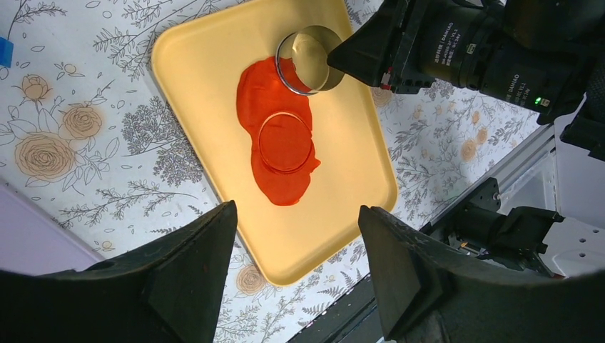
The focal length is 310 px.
Tell me whether the jaws would still fall short of the tray located at (208,48) once pushed 0.1 m along their axis. Yes or no?
yes
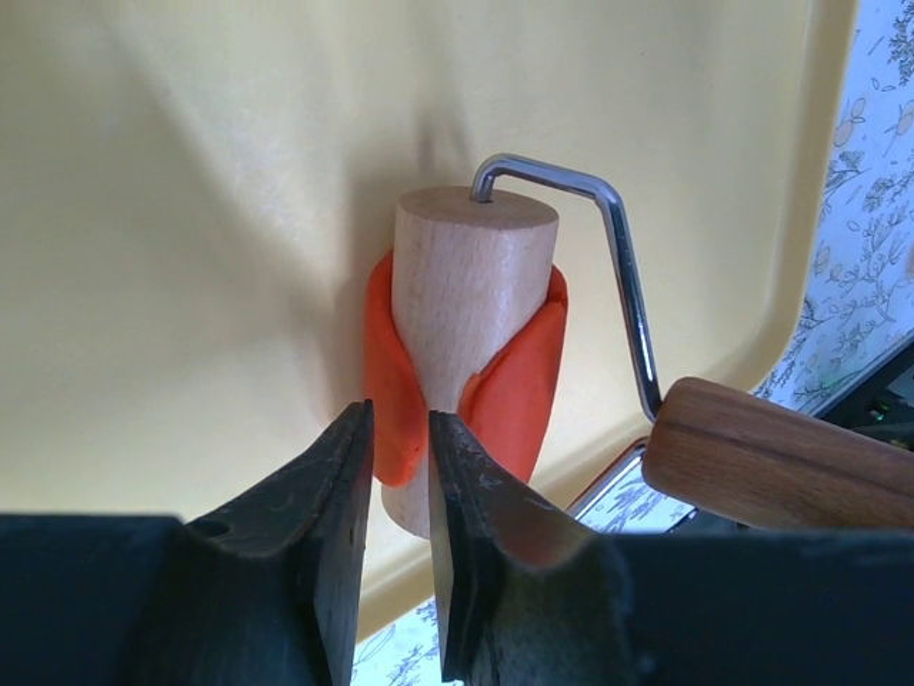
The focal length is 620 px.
Tell me whether the jaws would still fall short of the pale wooden roller barrel located at (471,246) once pushed 0.01 m along their axis. Yes or no?
yes
